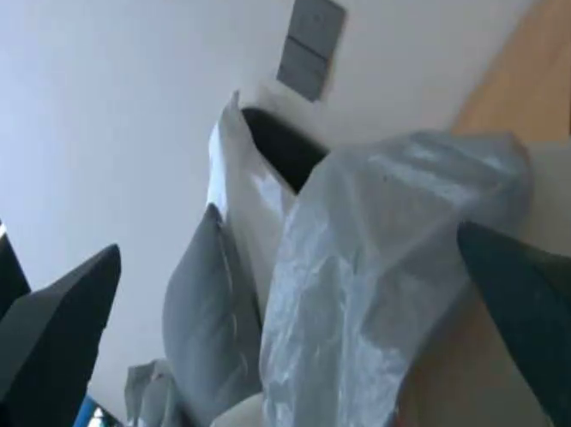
Depth to the point at column 226, row 185, please. Give it in centimeters. Answer in a sentence. The point at column 226, row 185 sits 87.2 centimeters from the camera.
How much distance separates the camera from the point at column 40, row 98 in centimeters? Answer in a sentence. The depth of the point at column 40, row 98 is 127.2 centimeters.
Determine whether the point at column 123, row 150 or the point at column 44, row 263 is closer to the camera. Answer in a sentence. The nearer to the camera, of the point at column 123, row 150 and the point at column 44, row 263, is the point at column 123, row 150.
